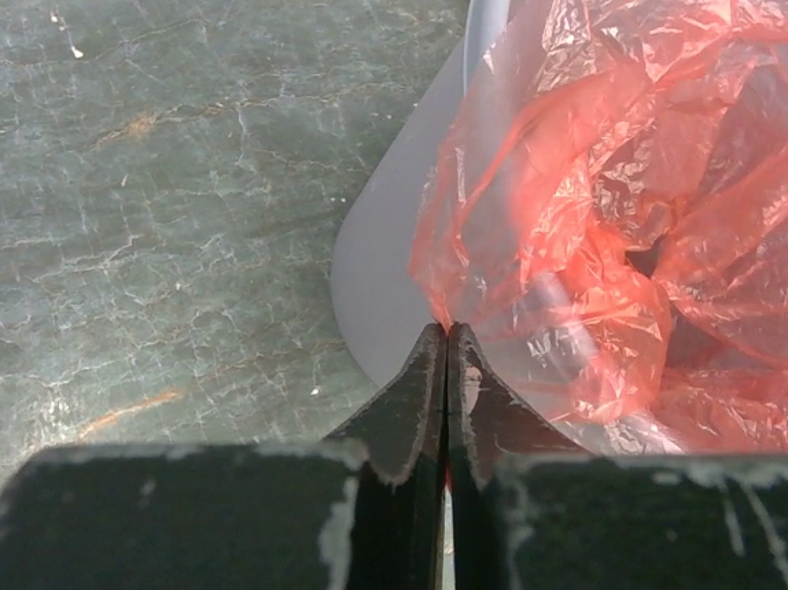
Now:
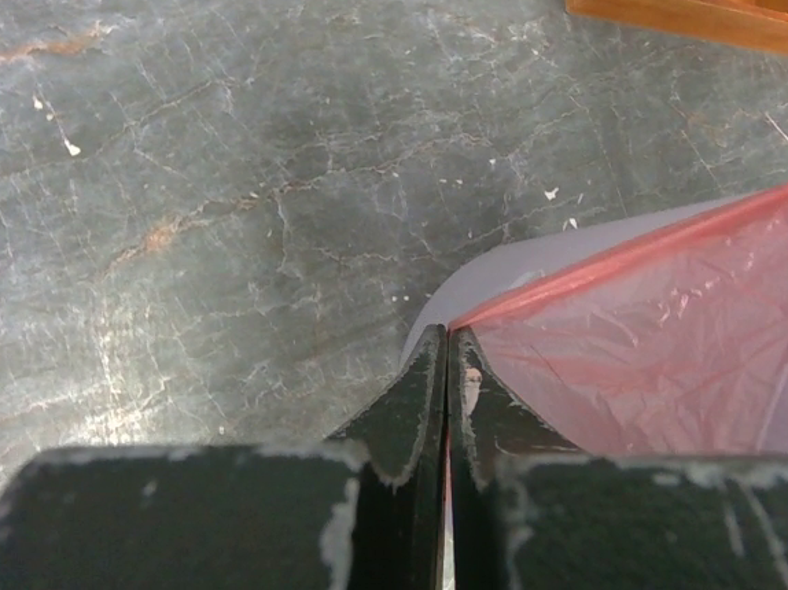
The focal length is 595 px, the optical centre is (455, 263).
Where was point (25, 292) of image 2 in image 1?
[25, 152]
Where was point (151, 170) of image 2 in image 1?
[138, 76]
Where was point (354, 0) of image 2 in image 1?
out of view
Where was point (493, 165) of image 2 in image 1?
[416, 107]
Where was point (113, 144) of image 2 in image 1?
[109, 54]
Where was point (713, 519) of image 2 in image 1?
on the gripper
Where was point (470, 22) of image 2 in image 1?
[397, 4]
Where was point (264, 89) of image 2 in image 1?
[232, 30]
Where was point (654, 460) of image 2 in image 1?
on the gripper
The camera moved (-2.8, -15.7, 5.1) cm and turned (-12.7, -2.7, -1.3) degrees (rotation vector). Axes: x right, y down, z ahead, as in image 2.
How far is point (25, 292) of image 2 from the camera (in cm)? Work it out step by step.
In image 1: (25, 152)
Lens distortion: small
Corrected for the turn = (25, 152) rotated by (12.7, 2.7, 1.3) degrees = (42, 3)
Disparity in y = 3 - 292 = -289 px
Pixels from centre = 3 - 263 = -260 px
Depth = (focal length * move down - pixels from centre * move ahead) / disparity = (595 * (-15.7) - (-260) * 5.1) / (-289) = (-9341.5 - (-1326)) / (-289) = -8015.5 / (-289) = 27.7 cm
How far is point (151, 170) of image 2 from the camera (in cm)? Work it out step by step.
In image 1: (138, 76)
Lens distortion: small
Corrected for the turn = (138, 76) rotated by (12.7, 2.7, 1.3) degrees = (149, -83)
Disparity in y = -83 - 170 = -253 px
Pixels from centre = -83 - 263 = -346 px
Depth = (focal length * move down - pixels from centre * move ahead) / disparity = (595 * (-15.7) - (-346) * 5.1) / (-253) = (-9341.5 - (-1764.6)) / (-253) = -7576.9 / (-253) = 29.9 cm
